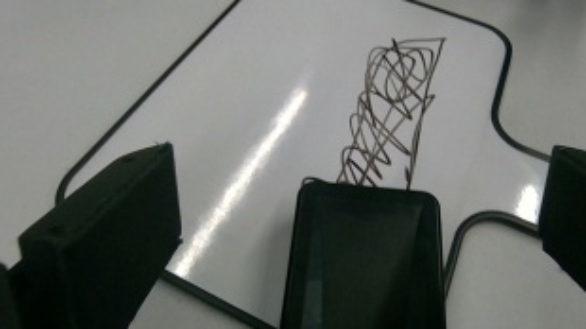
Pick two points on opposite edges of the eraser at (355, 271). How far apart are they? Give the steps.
Physical size ≈ 4.8 cm
Edges: (288, 271), (441, 271)
Apparent size = 441 - 288 = 153 px
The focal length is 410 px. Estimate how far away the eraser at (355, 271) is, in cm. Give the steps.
Depth = focal length * physical size / apparent size = 410 * 4.8 / 153 = 12.9 cm
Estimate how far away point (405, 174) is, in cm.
18.7
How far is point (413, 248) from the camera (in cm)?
13.3
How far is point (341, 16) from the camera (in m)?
0.248
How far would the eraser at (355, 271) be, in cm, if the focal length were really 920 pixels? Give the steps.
Depth = focal length * physical size / apparent size = 920 * 4.8 / 153 = 28.9 cm
